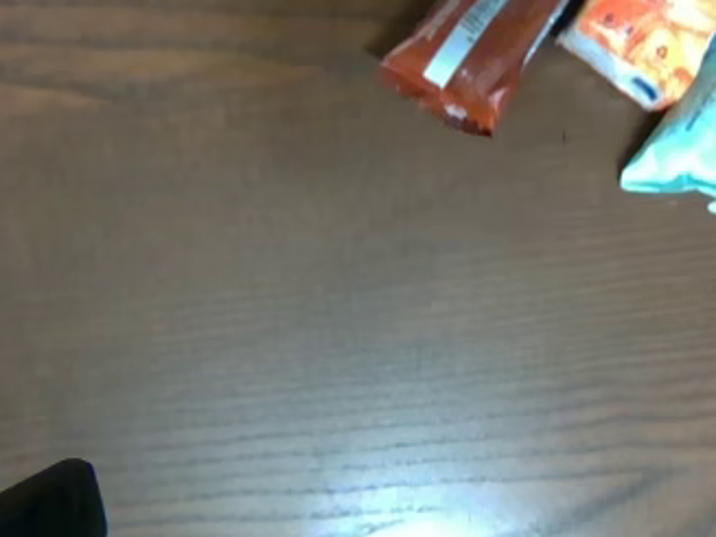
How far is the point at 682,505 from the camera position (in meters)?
0.294

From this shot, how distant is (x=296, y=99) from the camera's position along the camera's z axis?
286mm

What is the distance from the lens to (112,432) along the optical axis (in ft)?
0.949

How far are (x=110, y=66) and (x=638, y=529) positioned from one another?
0.941 feet

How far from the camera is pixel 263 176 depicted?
287 millimetres

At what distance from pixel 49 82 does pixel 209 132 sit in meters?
0.063

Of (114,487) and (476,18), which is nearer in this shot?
(476,18)

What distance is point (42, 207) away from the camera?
0.939ft

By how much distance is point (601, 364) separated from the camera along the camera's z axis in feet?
0.956

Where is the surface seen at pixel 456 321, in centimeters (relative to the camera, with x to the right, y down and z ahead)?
(4.1, 2.1, 29.0)

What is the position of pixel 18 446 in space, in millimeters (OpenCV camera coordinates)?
(-129, 68, 289)

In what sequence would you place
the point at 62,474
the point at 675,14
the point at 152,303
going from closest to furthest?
the point at 62,474 < the point at 675,14 < the point at 152,303

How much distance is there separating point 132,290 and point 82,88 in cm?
8.0

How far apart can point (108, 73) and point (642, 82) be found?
8.12 inches

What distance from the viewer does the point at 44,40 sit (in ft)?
0.933

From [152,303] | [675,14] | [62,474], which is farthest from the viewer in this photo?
[152,303]

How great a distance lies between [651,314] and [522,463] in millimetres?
83

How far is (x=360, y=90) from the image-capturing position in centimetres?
28.6

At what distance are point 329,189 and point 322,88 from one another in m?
0.040

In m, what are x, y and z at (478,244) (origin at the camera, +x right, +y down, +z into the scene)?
(0.050, -0.010, 0.289)

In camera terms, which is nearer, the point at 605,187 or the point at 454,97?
the point at 454,97

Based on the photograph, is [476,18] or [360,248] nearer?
[476,18]

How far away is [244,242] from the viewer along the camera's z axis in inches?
11.33
